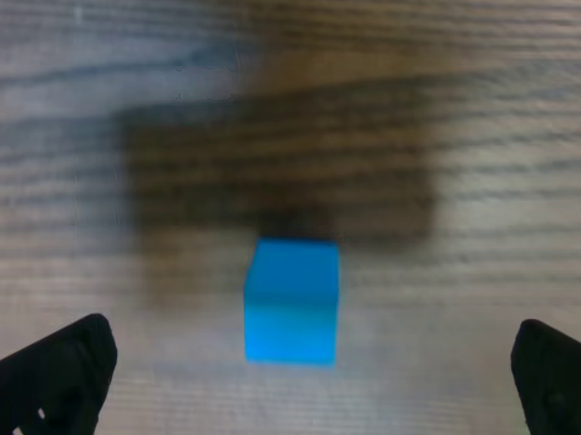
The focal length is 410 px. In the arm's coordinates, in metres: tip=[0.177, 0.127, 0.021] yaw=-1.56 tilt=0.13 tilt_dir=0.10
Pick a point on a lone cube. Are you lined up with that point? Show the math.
Lone cube: at (292, 302)
Where the gripper would land: (313, 316)
Error right in the picture ≈ -0.005 m
Error up in the picture ≈ 0.004 m
Picture right, in the arm's axes = (cos(yaw), sin(yaw)) = (cos(-1.56), sin(-1.56)) = (0.011, -1.000)
Picture up, in the arm's axes = (-sin(yaw), cos(yaw)) = (1.000, 0.011)
Move = error right * picture right + error up * picture up = -0.005 * (0.011, -1.000) + 0.004 * (1.000, 0.011) = (0.004, 0.005) m
New position = tip + move = (0.177, 0.127) + (0.004, 0.005) = (0.181, 0.132) m
Distance to move = sqrt(0.004^2 + 0.005^2) = 0.006 m
Lined up (within 0.02 m)? 0.006 < 0.02, so yes
